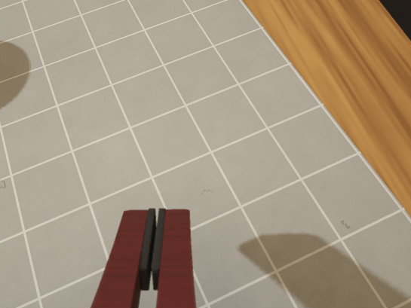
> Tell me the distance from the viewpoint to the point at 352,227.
12.8 centimeters
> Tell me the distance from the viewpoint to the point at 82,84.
16.2 centimeters
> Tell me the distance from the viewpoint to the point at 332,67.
16.2 centimeters
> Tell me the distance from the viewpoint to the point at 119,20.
18.0 centimeters
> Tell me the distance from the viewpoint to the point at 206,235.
12.8 centimeters
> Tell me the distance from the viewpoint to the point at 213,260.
12.4 centimeters
